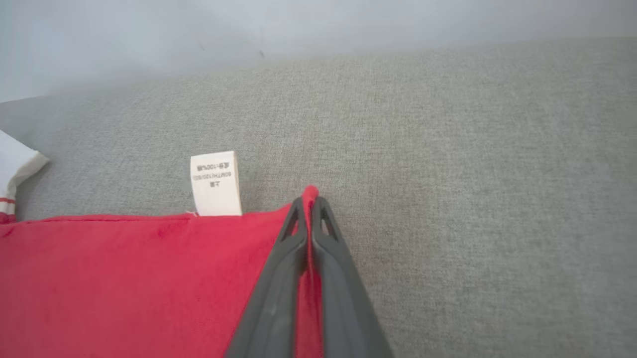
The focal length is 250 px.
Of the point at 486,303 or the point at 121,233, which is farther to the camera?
the point at 121,233

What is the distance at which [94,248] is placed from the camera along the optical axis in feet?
0.469

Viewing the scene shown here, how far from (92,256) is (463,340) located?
0.197m

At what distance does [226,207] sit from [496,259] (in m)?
0.132

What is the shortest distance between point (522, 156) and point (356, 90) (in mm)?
98

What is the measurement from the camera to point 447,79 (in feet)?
0.479

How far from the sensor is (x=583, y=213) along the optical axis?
0.111 meters

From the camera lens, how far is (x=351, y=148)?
0.445 feet

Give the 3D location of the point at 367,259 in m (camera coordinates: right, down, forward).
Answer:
(0.023, 0.036, 0.110)

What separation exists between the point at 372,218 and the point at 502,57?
137 millimetres

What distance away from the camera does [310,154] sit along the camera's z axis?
140mm

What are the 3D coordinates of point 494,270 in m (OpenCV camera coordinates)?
(0.078, 0.040, 0.105)

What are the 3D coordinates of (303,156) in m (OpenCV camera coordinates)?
(-0.007, -0.013, 0.140)

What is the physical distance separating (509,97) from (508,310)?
113 millimetres

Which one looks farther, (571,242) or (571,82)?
(571,82)

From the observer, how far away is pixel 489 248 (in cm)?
10.8

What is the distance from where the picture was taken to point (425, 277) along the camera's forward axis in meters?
0.106

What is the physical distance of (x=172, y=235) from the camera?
0.139 metres

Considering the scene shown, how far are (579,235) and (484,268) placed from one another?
0.050 metres

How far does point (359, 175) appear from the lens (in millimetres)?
127
